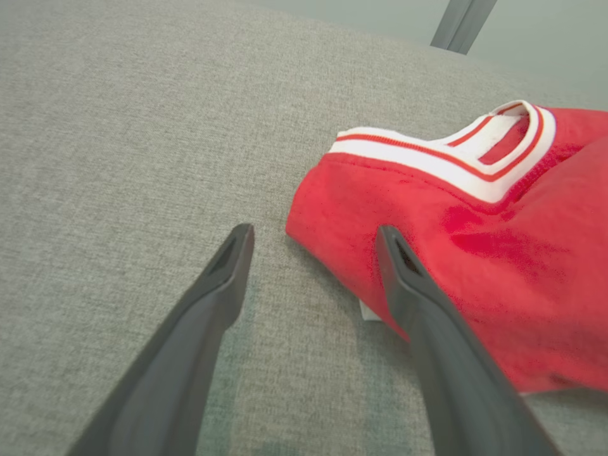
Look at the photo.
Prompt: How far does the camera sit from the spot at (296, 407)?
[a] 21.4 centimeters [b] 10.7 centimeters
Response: b

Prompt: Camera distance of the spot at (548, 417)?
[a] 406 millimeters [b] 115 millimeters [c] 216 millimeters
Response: b

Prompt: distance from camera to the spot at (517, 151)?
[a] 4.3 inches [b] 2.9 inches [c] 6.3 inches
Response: c

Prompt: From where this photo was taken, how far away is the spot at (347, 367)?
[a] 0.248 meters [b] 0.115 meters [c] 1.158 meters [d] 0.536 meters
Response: b

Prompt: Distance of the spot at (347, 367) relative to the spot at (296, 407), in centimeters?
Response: 2.3 centimeters

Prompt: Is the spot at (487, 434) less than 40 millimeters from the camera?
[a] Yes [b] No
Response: b

